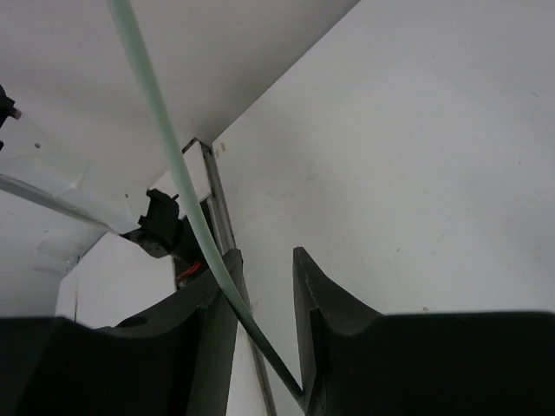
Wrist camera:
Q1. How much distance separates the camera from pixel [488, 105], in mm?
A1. Pixel [488, 105] sits about 379mm away.

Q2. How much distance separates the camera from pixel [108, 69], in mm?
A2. Pixel [108, 69] sits about 658mm away.

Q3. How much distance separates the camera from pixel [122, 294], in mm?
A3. Pixel [122, 294] sits about 723mm away.

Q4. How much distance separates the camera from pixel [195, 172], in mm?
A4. Pixel [195, 172] sits about 731mm away.

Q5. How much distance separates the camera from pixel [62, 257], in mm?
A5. Pixel [62, 257] sits about 943mm away.

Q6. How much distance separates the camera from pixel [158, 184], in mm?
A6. Pixel [158, 184] sits about 831mm away.

